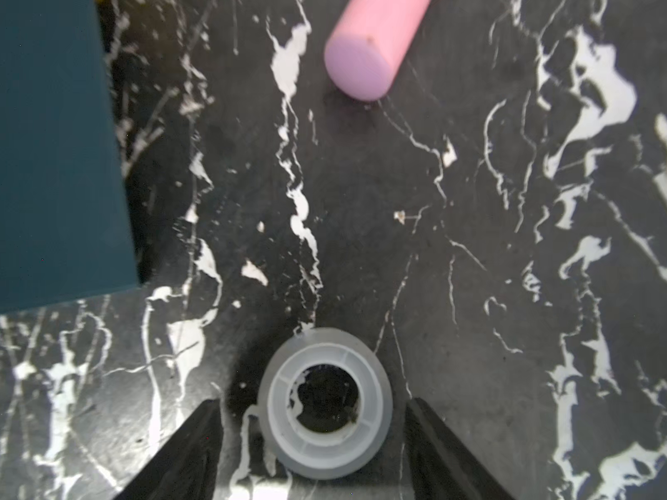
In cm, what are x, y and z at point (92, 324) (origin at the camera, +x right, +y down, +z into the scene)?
(-9.2, 2.6, 10.0)

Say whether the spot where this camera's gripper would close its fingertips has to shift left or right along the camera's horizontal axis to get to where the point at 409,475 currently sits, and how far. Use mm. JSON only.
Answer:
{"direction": "right", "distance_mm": 35}

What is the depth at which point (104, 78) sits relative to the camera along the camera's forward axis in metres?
0.10

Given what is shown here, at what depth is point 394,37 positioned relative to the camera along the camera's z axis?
0.302 ft

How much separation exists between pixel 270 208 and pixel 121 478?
109 millimetres

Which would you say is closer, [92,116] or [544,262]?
[92,116]

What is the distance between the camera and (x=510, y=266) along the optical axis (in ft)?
0.39

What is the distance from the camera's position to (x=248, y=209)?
4.23 inches

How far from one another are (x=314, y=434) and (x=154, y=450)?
0.199ft

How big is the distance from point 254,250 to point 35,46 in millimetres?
78

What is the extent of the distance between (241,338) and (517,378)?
0.11 m

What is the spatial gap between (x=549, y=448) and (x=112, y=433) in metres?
0.17

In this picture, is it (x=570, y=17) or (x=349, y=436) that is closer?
(x=349, y=436)

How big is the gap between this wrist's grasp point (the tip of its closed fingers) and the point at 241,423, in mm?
32

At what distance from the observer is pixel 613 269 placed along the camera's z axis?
0.12 metres

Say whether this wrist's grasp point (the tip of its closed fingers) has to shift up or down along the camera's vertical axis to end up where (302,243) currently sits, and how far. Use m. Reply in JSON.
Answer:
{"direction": "up", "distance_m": 0.054}

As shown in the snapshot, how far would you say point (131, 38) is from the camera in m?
0.11

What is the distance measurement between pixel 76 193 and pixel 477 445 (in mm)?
160

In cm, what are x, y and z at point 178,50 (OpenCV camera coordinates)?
(-6.2, -7.4, 10.7)

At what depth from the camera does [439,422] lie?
0.268 feet

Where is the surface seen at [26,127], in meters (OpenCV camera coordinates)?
(-0.074, -0.027, 0.062)

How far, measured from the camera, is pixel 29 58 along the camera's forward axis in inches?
2.58

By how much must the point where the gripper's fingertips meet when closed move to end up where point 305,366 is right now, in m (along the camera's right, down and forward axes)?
(-0.004, -0.011, 0.010)

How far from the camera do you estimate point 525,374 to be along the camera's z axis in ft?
0.38
